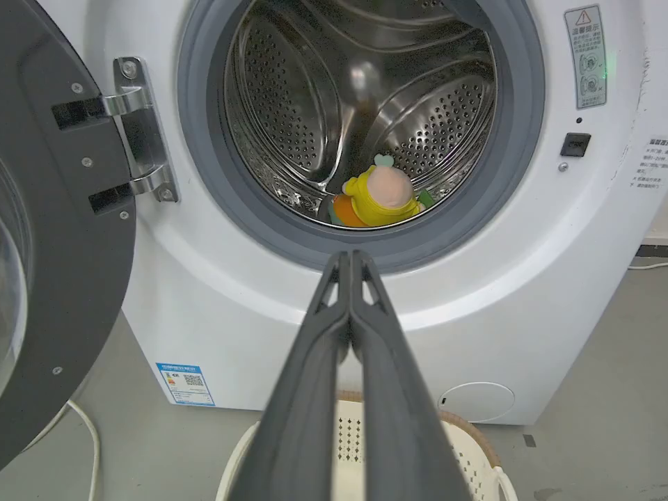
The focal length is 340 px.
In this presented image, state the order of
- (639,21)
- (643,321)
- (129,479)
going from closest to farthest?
(639,21), (129,479), (643,321)

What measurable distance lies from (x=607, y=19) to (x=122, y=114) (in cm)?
41.3

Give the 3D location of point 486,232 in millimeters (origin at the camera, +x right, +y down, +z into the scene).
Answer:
(166, -20, 361)

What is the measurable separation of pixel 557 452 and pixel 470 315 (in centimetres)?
34.0

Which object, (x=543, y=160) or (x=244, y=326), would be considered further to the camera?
(x=244, y=326)

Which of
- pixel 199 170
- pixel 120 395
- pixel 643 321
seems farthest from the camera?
pixel 643 321

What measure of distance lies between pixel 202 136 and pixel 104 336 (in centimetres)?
22.3

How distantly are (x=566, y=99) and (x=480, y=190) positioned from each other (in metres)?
0.110

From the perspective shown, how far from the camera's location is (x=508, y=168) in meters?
0.316

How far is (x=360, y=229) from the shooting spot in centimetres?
47.5

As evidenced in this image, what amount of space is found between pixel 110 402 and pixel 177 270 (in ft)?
1.303

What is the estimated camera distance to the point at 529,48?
0.844ft

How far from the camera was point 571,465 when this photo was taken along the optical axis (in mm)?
503

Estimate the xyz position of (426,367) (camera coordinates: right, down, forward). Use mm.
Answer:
(127, 163, 466)

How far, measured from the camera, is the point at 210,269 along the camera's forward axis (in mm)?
427

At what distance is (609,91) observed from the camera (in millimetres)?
267

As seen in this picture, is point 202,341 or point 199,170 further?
point 202,341

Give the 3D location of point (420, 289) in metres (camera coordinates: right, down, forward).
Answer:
(0.106, 0.048, 0.413)

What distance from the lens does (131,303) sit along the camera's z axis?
0.458 meters

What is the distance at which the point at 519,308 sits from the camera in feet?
1.275

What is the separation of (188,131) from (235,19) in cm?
11.3

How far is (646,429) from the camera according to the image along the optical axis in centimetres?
53.4
